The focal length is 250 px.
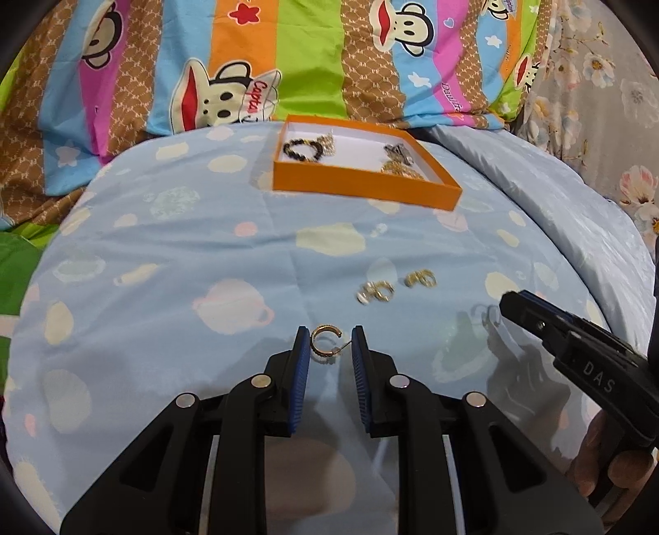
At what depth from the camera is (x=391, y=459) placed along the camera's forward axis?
0.100 metres

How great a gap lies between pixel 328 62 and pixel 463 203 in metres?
0.399

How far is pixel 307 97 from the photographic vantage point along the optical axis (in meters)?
0.426

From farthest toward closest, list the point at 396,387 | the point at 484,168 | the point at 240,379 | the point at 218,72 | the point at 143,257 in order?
1. the point at 484,168
2. the point at 218,72
3. the point at 143,257
4. the point at 240,379
5. the point at 396,387

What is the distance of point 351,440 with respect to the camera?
4.18 inches

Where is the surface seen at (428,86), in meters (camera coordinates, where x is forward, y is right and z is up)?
(0.472, 0.245, 0.447)

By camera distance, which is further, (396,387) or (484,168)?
(484,168)

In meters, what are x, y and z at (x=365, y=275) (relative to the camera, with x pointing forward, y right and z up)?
(0.181, 0.026, -0.006)

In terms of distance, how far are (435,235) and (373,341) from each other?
0.135m

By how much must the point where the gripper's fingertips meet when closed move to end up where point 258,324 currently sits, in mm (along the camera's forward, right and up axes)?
(13, -42, 1)

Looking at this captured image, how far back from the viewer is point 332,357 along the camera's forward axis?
5.41 inches

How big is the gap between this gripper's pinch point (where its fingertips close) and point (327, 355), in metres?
0.016

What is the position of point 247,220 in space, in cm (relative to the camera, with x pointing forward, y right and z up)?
(20.4, -6.9, 4.0)

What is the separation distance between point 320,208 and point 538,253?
0.289 meters

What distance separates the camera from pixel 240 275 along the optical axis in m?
0.165

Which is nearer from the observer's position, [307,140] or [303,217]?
[303,217]

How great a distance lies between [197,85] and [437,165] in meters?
0.425

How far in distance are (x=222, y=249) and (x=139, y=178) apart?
0.614 ft

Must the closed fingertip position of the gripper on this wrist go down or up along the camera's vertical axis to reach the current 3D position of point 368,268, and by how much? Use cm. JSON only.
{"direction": "up", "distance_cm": 3.4}

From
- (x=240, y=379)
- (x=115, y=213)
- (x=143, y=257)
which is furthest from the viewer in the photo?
(x=115, y=213)

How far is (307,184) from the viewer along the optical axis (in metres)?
0.237

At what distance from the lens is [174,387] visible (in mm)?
107

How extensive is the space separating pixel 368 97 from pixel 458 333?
49.0cm

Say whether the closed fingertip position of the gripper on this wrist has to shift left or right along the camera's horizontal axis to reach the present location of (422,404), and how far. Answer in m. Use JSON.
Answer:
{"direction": "right", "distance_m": 0.026}

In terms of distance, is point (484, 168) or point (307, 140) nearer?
point (307, 140)

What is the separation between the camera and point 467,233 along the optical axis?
24.5cm

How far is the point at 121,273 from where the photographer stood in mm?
145
